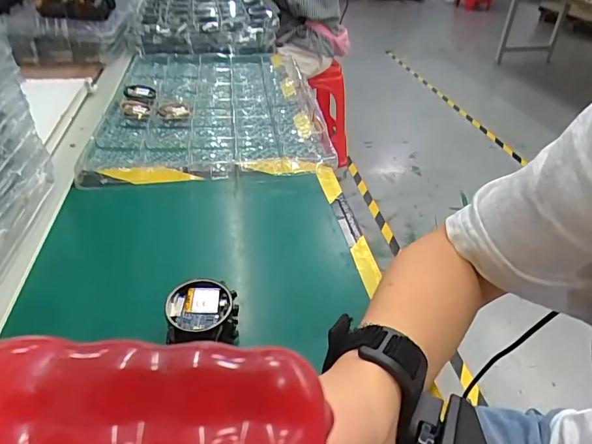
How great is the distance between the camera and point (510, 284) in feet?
1.031

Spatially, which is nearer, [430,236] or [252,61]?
[430,236]

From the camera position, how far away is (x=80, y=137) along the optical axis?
0.583m

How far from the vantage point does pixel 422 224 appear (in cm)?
171.3

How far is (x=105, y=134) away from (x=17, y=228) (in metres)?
0.226

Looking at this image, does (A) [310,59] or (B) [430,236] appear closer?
(B) [430,236]

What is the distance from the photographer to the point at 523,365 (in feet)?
3.821

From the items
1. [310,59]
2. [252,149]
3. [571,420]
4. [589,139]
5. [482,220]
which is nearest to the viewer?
[589,139]

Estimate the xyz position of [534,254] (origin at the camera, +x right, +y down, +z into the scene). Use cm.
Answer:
(16.5, 2.2, 29.6)

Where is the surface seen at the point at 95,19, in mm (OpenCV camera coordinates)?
(-362, -366, 773)

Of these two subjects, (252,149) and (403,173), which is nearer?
(252,149)

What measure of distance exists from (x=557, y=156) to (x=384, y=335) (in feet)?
0.544

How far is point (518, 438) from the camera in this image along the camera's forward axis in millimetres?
448

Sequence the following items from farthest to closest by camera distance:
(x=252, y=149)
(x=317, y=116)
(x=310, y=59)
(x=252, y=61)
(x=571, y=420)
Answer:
(x=310, y=59) > (x=252, y=61) > (x=317, y=116) > (x=252, y=149) > (x=571, y=420)

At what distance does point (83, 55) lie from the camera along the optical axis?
813 mm

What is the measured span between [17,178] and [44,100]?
271 mm

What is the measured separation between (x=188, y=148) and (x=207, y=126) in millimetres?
75

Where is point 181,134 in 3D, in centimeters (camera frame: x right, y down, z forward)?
(-16.0, -12.2, 59.7)

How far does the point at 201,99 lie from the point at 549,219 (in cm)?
56.3

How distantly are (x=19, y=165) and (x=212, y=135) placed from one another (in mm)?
248

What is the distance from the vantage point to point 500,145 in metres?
2.263

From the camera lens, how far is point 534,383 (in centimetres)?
113.7

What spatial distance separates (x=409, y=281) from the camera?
28.7 centimetres
